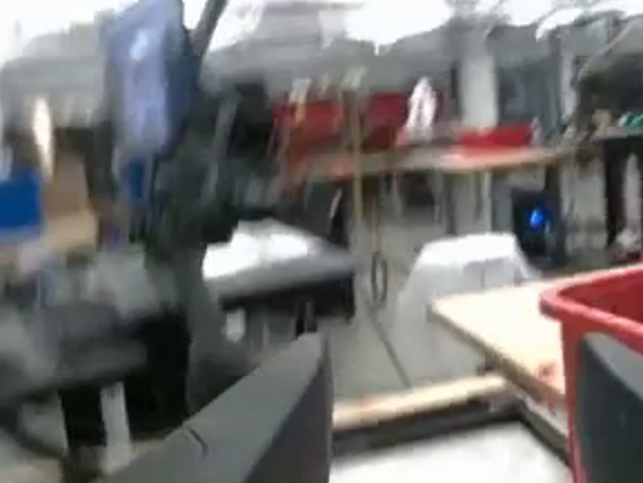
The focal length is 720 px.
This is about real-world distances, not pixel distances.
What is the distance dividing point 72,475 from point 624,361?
2.779 ft

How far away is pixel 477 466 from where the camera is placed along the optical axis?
0.826 meters

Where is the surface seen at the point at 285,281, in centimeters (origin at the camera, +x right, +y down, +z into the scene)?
(-6.8, 8.0, 146.0)

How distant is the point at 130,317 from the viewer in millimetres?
920

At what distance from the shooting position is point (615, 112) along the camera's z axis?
4689mm

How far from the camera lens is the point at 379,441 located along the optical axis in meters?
0.907

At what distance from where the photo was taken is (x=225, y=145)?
0.666 meters

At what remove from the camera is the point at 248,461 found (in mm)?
67

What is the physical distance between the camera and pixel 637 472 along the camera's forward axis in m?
0.081

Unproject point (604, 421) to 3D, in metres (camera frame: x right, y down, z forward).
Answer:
(0.036, 0.023, 0.090)

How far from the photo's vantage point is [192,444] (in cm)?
7.2

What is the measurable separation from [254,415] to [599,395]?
1.79 inches

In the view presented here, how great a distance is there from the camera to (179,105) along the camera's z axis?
0.718 metres

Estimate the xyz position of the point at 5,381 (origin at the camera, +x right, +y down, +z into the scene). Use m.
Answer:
(-0.375, 0.168, 0.890)
